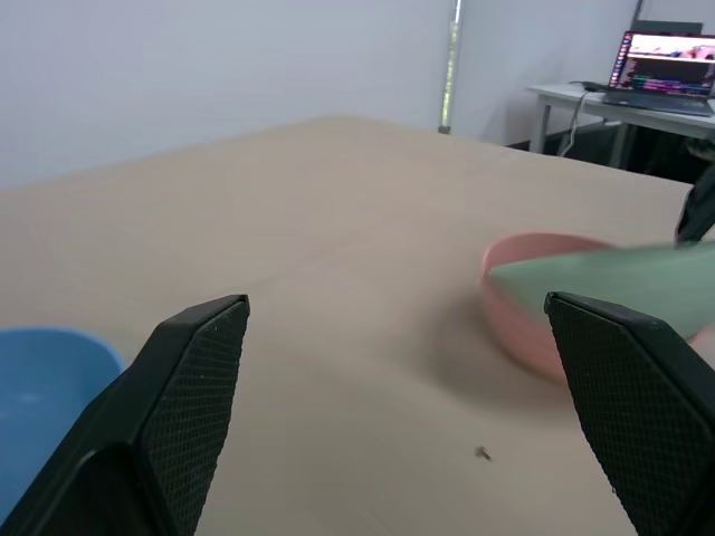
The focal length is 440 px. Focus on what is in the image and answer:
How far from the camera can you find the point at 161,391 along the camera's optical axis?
61mm

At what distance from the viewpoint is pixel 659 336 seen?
72 mm

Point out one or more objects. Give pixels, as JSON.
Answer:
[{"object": "laptop", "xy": [680, 66]}]

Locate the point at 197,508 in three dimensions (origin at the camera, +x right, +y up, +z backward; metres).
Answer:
(-0.026, -0.039, -0.070)

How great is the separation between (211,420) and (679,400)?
7.4 centimetres

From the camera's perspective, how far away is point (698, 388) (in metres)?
0.061

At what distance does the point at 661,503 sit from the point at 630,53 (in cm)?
163.9

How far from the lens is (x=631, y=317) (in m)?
0.078

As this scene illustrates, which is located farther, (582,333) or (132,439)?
(582,333)

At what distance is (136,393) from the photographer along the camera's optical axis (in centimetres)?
6.1

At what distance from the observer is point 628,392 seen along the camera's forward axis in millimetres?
72

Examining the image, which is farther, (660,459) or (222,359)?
(222,359)

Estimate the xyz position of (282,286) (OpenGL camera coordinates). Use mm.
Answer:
(-65, -14, -379)

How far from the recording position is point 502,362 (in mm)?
300

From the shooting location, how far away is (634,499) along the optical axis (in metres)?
0.070

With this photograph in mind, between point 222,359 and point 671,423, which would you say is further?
point 222,359

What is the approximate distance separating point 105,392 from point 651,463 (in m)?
0.082

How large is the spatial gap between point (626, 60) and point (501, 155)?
0.931m
